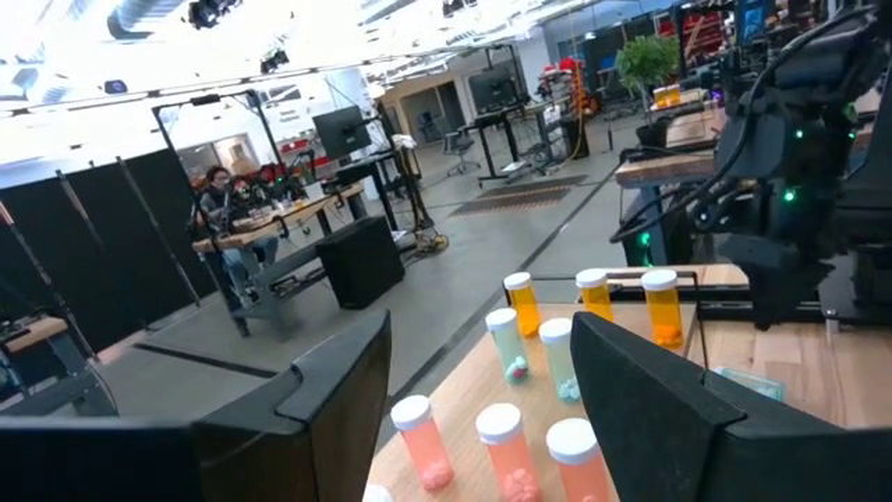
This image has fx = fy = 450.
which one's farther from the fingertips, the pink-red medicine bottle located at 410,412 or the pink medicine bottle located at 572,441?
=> The pink-red medicine bottle
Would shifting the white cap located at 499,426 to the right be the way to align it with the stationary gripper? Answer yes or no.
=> No
